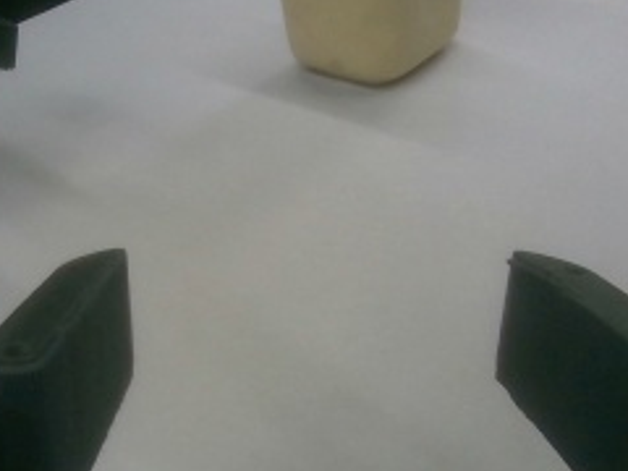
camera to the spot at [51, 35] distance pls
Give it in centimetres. 46.6 centimetres
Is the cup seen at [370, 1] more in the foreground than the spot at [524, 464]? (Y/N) N
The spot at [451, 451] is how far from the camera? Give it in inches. 6.5 inches
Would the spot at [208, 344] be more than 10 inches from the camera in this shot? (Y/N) N
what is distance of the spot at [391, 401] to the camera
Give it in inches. 7.1 inches
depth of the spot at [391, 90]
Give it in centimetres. 32.6 centimetres
